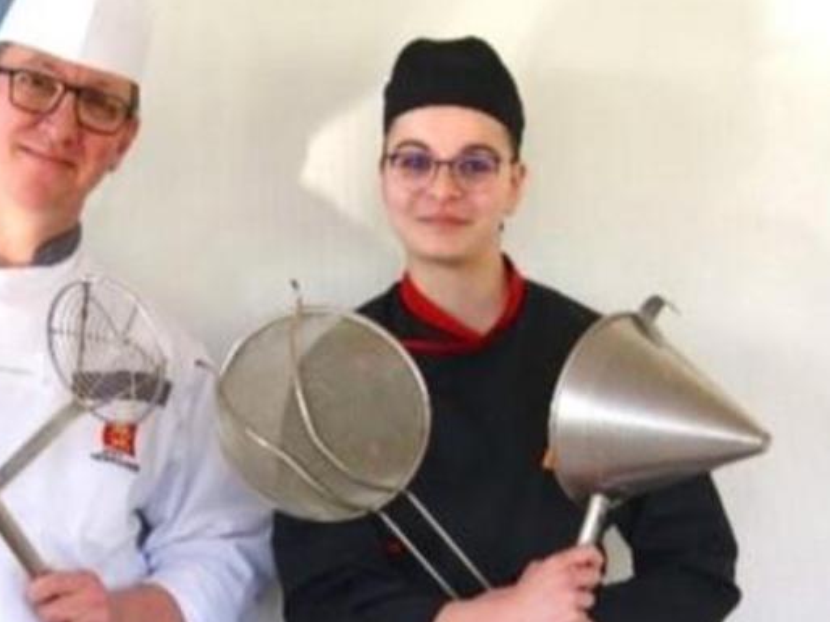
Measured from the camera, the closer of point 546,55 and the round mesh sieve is the round mesh sieve.
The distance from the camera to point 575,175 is 351 centimeters.
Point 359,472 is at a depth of 304 centimeters.
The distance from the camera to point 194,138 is 348 centimeters.
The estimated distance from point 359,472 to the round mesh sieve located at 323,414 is 7 centimeters.
